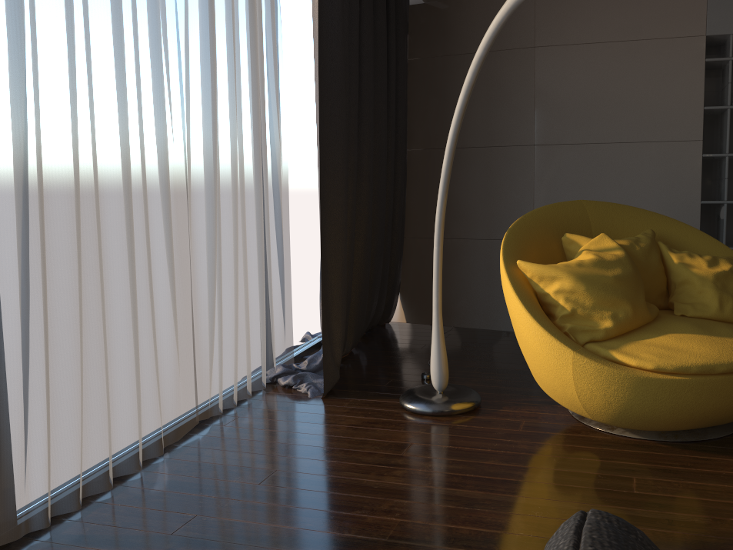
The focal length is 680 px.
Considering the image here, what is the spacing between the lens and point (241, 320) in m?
3.50

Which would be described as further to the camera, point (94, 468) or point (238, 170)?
point (238, 170)

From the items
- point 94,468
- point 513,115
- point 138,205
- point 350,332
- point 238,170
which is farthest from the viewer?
point 513,115

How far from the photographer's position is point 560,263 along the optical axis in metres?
2.98

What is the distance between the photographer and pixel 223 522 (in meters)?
2.24

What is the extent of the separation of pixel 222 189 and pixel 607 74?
2.85 m

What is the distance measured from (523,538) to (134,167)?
75.1 inches

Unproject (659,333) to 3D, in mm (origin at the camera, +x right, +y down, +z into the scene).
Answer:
(1251, 252, 2776)

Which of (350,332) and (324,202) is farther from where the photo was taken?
(350,332)

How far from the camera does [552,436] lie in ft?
9.31

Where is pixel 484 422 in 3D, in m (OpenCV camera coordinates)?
(0.54, 0.67, 3.05)

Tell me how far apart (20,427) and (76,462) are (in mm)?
293

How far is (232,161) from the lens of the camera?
10.9 feet

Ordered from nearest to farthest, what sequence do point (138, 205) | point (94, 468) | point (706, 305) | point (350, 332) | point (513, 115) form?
point (94, 468) → point (138, 205) → point (706, 305) → point (350, 332) → point (513, 115)

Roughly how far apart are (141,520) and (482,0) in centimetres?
414

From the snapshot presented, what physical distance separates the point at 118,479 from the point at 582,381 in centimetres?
177

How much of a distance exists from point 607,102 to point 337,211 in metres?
2.23

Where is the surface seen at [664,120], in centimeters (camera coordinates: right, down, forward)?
(206, -107, 446)

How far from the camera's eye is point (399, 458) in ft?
8.83

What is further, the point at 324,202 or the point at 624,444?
the point at 324,202

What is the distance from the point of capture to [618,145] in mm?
4589

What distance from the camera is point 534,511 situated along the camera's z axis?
2.18m

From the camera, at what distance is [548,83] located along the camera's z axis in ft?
15.5
